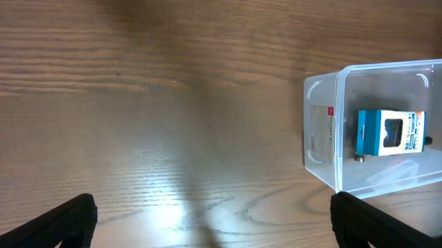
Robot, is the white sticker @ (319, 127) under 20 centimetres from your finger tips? no
